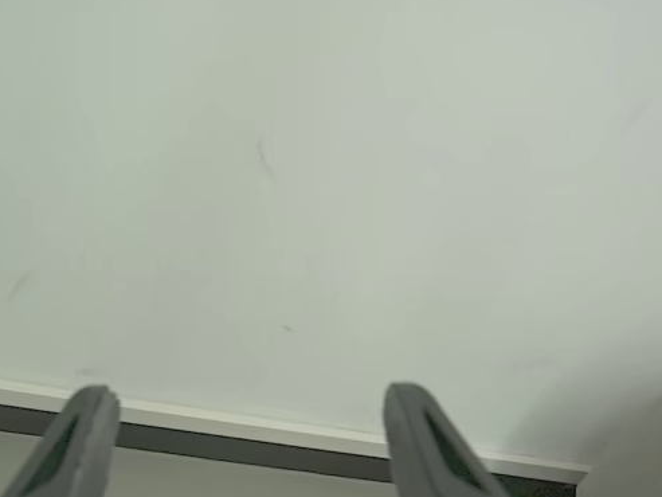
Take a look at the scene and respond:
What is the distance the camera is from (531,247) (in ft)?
2.337

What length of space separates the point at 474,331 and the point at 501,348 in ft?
0.143

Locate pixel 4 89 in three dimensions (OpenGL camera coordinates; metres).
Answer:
(-0.276, 0.136, -0.549)

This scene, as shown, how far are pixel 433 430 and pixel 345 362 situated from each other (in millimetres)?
651

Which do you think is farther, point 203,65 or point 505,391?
point 505,391

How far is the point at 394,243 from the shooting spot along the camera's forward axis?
2.239 ft

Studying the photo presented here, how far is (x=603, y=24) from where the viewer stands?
0.624 m

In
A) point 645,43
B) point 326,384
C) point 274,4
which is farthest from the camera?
point 326,384

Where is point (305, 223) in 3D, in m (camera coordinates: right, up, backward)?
(-0.026, 0.023, -0.653)

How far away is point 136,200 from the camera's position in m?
0.611

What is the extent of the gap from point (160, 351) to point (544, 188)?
0.419m

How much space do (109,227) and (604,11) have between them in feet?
1.541

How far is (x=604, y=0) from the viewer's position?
615mm

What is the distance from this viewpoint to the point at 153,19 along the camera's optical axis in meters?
0.551

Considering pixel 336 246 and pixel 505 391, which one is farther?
pixel 505 391

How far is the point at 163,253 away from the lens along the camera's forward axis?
0.639 meters

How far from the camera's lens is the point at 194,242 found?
64.0cm

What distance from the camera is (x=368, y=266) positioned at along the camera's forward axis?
688 millimetres

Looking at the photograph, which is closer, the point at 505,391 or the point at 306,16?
the point at 306,16

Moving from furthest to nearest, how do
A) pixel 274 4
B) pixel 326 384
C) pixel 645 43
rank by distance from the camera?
1. pixel 326 384
2. pixel 645 43
3. pixel 274 4

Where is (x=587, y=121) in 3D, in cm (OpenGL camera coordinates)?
(23.0, 11.2, -66.1)

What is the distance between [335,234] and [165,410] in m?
0.277

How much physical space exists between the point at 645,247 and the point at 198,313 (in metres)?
0.468
